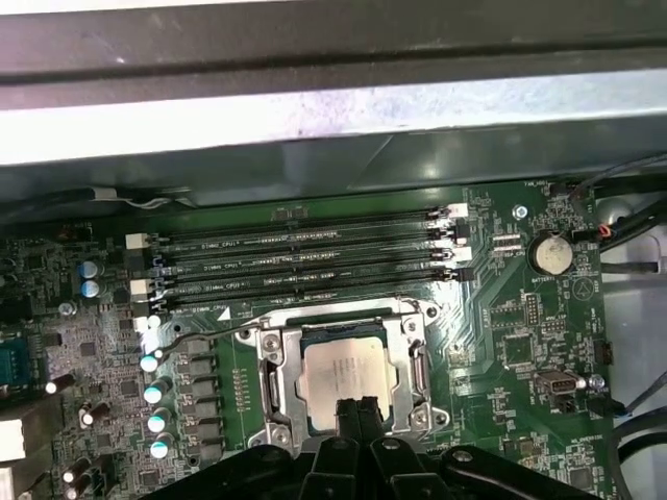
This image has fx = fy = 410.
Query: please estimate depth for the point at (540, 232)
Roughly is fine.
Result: The point at (540, 232) appears at a camera distance of 22 centimeters.
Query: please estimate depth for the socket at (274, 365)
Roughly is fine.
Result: The socket at (274, 365) appears at a camera distance of 20 centimeters.
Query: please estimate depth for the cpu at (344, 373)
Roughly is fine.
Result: The cpu at (344, 373) appears at a camera distance of 20 centimeters.
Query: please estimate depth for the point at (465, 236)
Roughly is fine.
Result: The point at (465, 236) appears at a camera distance of 20 centimeters.
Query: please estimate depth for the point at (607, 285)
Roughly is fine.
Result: The point at (607, 285) appears at a camera distance of 24 centimeters.
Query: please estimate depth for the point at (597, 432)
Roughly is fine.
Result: The point at (597, 432) appears at a camera distance of 22 centimeters.
